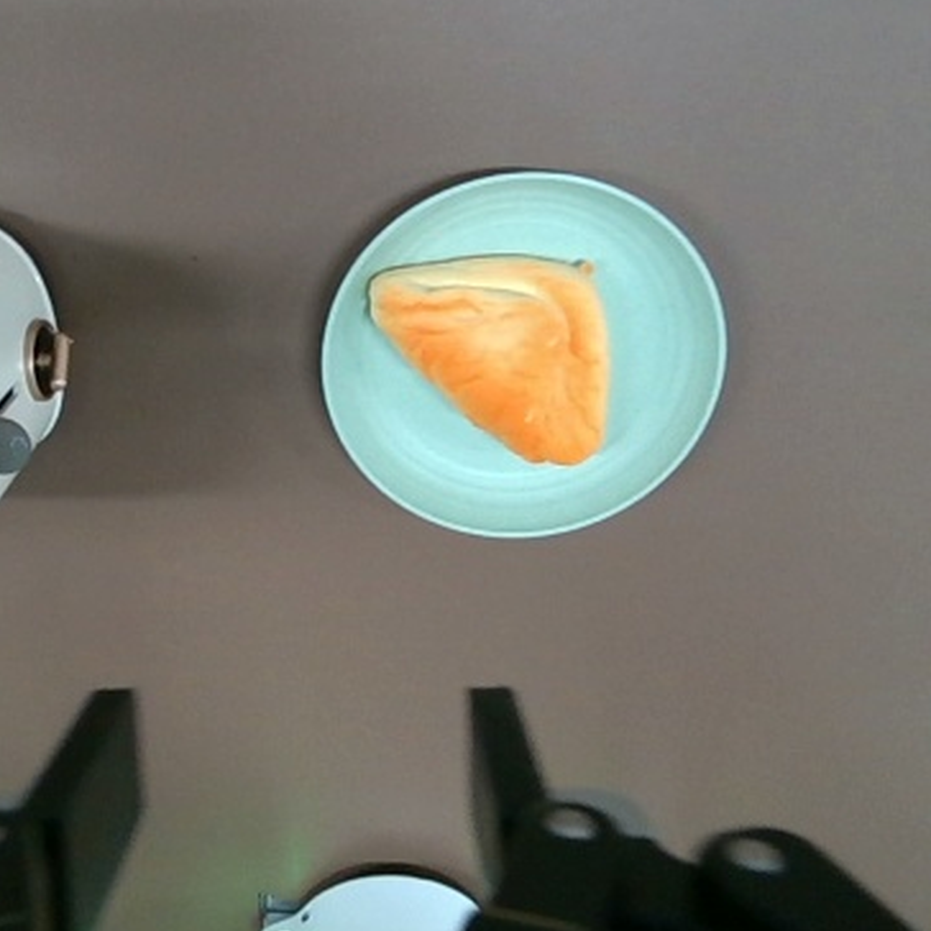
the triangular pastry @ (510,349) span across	10.2 cm
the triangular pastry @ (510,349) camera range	46.6 cm
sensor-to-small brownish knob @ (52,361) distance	48.1 cm
